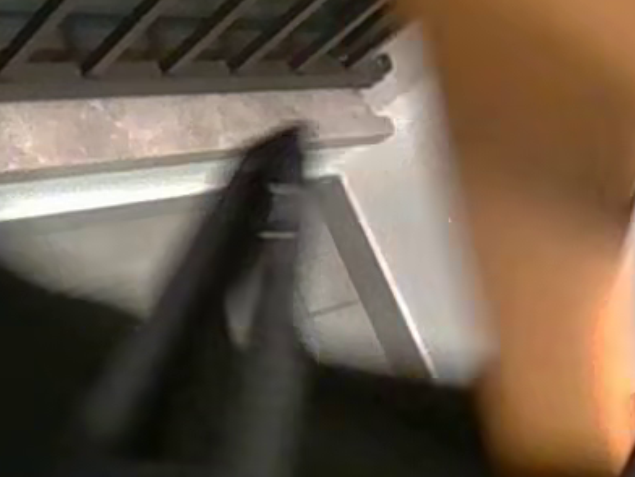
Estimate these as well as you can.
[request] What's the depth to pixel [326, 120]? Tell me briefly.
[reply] About 1.75 metres from the camera.
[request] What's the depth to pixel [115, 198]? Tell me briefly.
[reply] Roughly 1.67 metres.
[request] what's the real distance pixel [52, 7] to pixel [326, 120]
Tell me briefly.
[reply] About 0.65 metres, straight-line.
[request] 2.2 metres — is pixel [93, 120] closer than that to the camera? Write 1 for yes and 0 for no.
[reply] 1
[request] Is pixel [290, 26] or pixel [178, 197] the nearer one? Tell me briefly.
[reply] I'd say pixel [290, 26].
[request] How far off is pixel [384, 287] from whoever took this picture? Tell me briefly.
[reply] It's roughly 2.04 metres from the lens.
